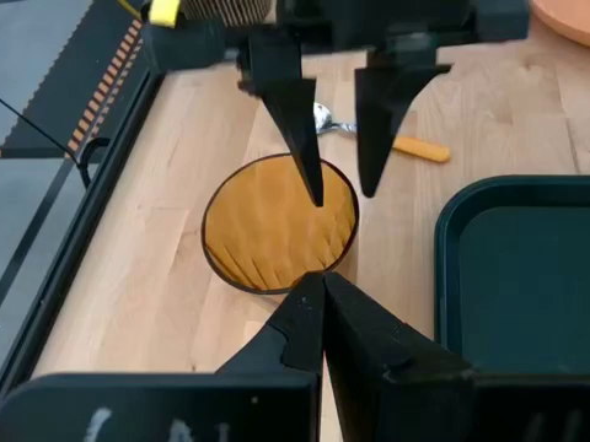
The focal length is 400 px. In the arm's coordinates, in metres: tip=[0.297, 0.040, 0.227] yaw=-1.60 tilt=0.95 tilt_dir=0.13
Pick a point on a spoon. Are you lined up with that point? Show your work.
Spoon: at (418, 147)
Where the gripper would land if lowered vertically: (367, 415)
Error right in the picture ≈ 0.078 m
Error up in the picture ≈ 0.241 m
Picture right, in the arm's axes = (cos(yaw), sin(yaw)) = (cos(-1.60), sin(-1.60)) = (-0.029, -1.000)
Picture up, in the arm's axes = (-sin(yaw), cos(yaw)) = (1.000, -0.029)
Move = error right · picture right + error up · picture up = 0.078 · (-0.029, -1.000) + 0.241 · (1.000, -0.029) = (0.239, -0.085) m
Target = tip + move = (0.297, 0.040) + (0.239, -0.085) = (0.536, -0.045) m
Distance to move = √(0.239² + (-0.085)²) = 0.254 m
Lined up (within 0.02 m)? 0.254 ≥ 0.02, so no
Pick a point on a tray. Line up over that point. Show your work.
Tray: at (557, 243)
Where the gripper would land if lowered vertically: (367, 415)
Error right in the picture ≈ 0.170 m
Error up in the picture ≈ 0.123 m
Picture right, in the arm's axes = (cos(yaw), sin(yaw)) = (cos(-1.60), sin(-1.60)) = (-0.029, -1.000)
Picture up, in the arm's axes = (-sin(yaw), cos(yaw)) = (1.000, -0.029)
Move = error right · picture right + error up · picture up = 0.170 · (-0.029, -1.000) + 0.123 · (1.000, -0.029) = (0.118, -0.174) m
Target = tip + move = (0.297, 0.040) + (0.118, -0.174) = (0.415, -0.134) m
Distance to move = √(0.118² + (-0.174)²) = 0.210 m
Lined up already (within 0.02 m)? 0.210 ≥ 0.02, so no
